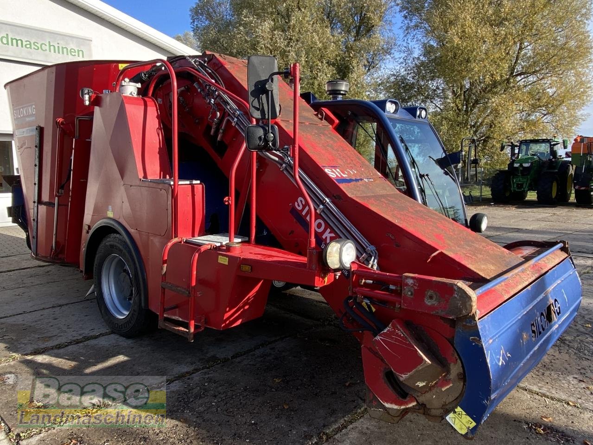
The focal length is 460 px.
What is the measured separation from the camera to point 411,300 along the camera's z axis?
7.82 feet

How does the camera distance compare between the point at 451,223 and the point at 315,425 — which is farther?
the point at 451,223

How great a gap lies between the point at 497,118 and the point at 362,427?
18.8m

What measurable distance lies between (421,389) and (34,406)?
8.41 feet

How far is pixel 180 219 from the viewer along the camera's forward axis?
11.7 feet

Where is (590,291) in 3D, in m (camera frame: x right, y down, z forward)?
(3.68, 0.86, 5.69)

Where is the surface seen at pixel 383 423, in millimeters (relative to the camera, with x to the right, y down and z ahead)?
(549, 1275, 2886)

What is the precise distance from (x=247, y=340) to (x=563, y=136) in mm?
21382

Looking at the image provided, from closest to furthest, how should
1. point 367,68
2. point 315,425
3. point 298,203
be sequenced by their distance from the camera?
1. point 315,425
2. point 298,203
3. point 367,68

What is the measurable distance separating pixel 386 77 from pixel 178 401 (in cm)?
2028

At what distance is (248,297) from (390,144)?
231 centimetres

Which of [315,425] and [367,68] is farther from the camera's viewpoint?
[367,68]

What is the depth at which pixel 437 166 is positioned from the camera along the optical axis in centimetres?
502

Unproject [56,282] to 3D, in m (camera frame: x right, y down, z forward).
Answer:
(-3.36, 0.84, 6.38)

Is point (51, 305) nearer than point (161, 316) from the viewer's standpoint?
No

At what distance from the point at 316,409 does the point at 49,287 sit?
464 cm

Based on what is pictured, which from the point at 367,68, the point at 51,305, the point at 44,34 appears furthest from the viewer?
the point at 367,68

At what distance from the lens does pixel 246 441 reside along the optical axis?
268cm

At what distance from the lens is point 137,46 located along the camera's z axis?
1275 centimetres

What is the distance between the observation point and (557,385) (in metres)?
3.38

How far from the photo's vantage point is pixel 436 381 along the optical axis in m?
2.38

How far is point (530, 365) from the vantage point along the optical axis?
2786mm

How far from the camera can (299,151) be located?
3.53 meters
